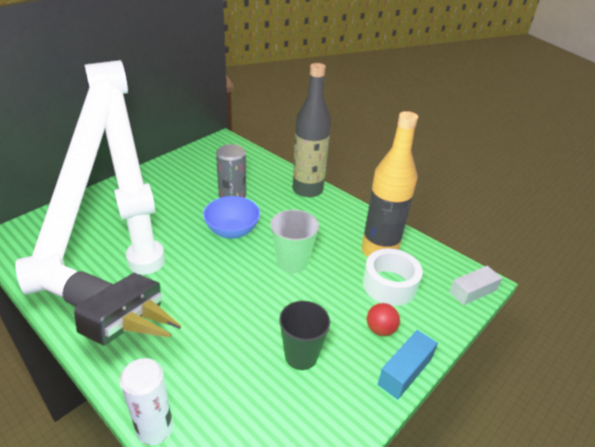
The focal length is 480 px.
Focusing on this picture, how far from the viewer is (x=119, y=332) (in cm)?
62.3

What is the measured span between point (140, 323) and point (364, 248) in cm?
51.3

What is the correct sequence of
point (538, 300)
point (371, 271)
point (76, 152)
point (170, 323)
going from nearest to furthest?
point (170, 323)
point (76, 152)
point (371, 271)
point (538, 300)

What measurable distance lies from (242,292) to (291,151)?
6.264 ft

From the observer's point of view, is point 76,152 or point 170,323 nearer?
point 170,323

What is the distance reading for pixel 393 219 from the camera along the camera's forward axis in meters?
0.909

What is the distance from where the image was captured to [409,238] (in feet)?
3.413

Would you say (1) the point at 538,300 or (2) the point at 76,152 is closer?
(2) the point at 76,152

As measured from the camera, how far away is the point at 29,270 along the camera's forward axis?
2.221 ft

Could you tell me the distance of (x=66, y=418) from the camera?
56.03 inches

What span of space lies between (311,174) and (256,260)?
25.6 cm

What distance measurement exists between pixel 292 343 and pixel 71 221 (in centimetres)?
39.0

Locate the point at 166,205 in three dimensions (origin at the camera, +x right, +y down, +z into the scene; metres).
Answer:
(-0.301, -0.042, 1.084)

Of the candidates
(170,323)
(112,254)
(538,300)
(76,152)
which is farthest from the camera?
(538,300)

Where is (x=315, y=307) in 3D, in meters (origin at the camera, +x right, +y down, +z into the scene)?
(0.028, 0.132, 0.760)

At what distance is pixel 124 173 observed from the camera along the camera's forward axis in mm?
813

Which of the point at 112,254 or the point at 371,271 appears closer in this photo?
the point at 371,271

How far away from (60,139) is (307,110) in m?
0.539

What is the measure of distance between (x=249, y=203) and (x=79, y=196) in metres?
0.384

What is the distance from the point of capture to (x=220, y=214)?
1.042 meters

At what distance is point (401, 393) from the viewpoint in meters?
0.731

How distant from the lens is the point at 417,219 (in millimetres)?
2289

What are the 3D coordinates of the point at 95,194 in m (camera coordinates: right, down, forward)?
(-0.475, -0.068, 1.101)
